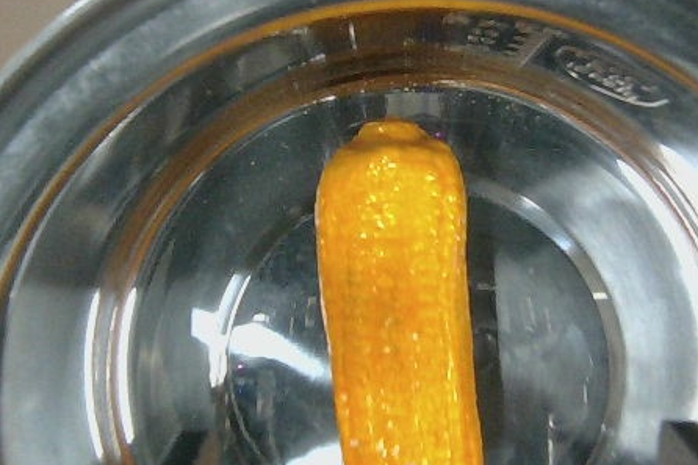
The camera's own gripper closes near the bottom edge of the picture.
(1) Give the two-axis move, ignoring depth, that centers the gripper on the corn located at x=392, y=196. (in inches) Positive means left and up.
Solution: (0.3, 2.0)
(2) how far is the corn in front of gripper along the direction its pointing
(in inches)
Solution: 2.1
